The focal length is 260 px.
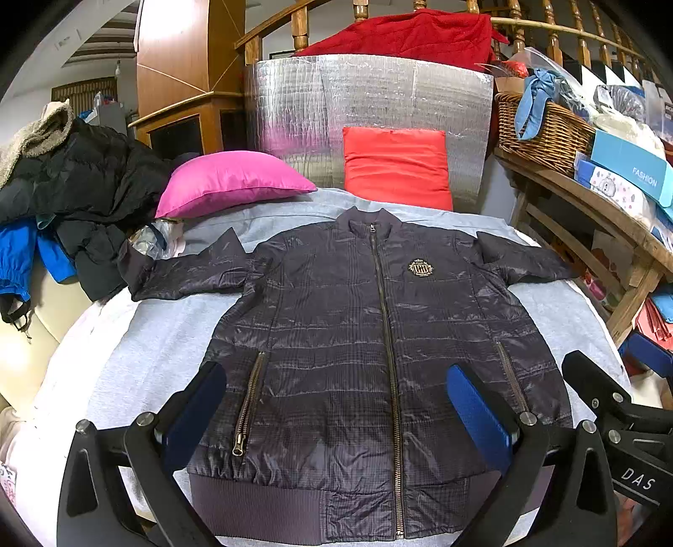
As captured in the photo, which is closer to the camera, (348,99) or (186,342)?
(186,342)

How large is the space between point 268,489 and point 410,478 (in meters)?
0.143

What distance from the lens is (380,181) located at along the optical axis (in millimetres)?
824

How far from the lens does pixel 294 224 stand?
62.7 centimetres

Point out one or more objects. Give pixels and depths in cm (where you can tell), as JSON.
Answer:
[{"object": "silver foil panel", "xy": [370, 97], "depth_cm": 78.9}, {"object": "pink pillow", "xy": [227, 181], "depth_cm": 53.2}, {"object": "red pillow", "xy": [396, 166], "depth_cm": 82.7}, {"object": "grey sheet", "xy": [156, 337], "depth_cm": 36.5}, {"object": "wooden shelf", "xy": [589, 202]}, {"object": "wicker basket", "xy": [543, 126]}]

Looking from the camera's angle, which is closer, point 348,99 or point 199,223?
point 199,223

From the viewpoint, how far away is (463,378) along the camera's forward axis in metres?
0.091

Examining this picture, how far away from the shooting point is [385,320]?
0.367 metres

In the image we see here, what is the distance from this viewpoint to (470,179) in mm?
930

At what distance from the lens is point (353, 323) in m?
0.367

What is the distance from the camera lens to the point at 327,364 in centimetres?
31.4

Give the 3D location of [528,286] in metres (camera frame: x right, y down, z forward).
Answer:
(0.429, -0.007, 0.456)

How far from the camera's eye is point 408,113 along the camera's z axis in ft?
2.663

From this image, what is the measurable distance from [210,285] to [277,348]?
18.6 cm

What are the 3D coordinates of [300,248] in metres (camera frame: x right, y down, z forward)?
(-0.074, -0.088, 0.541)

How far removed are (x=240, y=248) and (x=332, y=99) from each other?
75.3 cm

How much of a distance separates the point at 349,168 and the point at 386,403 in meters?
0.824

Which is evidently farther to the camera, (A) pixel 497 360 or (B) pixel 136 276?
(B) pixel 136 276
